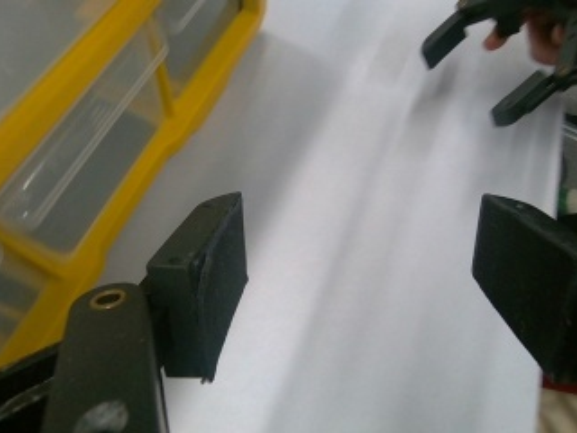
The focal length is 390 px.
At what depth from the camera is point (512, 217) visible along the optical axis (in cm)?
8.6

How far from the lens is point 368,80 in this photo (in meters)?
0.340

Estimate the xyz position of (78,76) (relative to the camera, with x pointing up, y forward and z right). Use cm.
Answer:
(5.6, 16.3, -8.4)

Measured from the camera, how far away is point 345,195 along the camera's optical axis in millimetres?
291

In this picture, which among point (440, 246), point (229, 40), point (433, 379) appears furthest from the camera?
point (229, 40)

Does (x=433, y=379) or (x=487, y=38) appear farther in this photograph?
(x=487, y=38)

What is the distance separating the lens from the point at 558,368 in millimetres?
73

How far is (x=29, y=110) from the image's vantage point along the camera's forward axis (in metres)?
0.151

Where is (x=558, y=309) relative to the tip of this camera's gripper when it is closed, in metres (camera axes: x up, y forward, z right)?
(-0.016, -0.038, 0.033)

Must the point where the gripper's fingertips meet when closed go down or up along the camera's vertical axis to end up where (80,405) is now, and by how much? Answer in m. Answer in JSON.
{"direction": "down", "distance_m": 0.022}

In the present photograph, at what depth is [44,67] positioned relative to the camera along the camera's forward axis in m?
0.159

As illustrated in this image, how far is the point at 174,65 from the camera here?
25.5cm

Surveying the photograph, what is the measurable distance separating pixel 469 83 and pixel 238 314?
28.9cm

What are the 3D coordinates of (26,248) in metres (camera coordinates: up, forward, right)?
(-0.015, 0.189, -0.120)

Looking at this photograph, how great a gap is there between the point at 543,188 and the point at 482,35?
6.75 inches

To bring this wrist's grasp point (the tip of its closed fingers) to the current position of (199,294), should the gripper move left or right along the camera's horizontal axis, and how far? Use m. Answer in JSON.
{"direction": "left", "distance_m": 0.036}

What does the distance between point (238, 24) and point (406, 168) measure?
177 millimetres

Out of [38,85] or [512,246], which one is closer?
[512,246]

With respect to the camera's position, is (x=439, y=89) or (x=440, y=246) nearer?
(x=440, y=246)

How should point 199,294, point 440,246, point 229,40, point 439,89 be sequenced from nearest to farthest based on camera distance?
point 199,294 → point 440,246 → point 229,40 → point 439,89

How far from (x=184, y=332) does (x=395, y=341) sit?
0.668 feet

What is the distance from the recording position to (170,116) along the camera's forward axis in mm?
269

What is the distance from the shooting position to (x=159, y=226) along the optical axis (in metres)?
0.267

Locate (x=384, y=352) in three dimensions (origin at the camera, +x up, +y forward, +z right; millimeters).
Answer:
(-87, 246, 62)

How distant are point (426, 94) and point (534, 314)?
300mm

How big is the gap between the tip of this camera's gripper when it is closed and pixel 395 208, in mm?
191

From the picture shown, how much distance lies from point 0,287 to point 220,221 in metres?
0.161
